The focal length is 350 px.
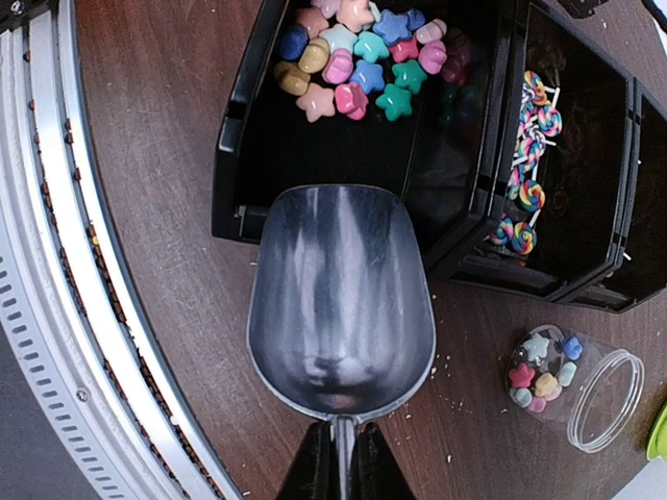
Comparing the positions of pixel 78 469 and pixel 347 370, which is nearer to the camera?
pixel 347 370

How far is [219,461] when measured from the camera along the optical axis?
0.24 metres

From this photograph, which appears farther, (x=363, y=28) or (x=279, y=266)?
(x=363, y=28)

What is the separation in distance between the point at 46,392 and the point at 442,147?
33.8 centimetres

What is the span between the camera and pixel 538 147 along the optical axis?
0.23 m

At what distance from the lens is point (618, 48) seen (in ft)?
0.93

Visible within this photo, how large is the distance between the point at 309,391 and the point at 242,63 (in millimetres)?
122

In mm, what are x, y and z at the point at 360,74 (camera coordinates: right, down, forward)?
(13, -103, 194)

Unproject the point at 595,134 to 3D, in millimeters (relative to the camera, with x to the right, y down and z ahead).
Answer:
(189, -83, 203)

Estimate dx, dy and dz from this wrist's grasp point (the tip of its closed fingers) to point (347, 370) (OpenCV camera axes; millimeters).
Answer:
(1, -19, 5)

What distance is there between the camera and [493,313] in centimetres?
27.0

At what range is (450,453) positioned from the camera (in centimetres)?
27.9

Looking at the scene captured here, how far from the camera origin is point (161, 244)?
21.3cm

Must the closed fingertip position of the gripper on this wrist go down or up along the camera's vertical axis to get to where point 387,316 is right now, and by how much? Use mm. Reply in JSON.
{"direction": "up", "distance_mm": 33}

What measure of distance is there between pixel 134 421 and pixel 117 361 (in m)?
0.05

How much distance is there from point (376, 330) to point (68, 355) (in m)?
0.24

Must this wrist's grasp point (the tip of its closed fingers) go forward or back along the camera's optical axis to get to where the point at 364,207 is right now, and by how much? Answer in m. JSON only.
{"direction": "forward", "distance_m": 0.035}

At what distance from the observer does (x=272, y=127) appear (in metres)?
0.20

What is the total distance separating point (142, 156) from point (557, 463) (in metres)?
0.53

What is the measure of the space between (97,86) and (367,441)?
26.4 cm

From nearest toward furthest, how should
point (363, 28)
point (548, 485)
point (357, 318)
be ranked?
point (357, 318)
point (363, 28)
point (548, 485)

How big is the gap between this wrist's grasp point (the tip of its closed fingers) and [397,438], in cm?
20.7

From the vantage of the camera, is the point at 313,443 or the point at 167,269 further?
the point at 167,269

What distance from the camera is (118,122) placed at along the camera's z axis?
0.649ft

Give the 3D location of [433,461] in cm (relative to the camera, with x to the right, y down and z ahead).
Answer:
(8.6, 19.7, 27.6)

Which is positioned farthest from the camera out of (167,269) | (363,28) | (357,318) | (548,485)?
(548,485)

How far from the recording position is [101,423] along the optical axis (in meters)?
0.21
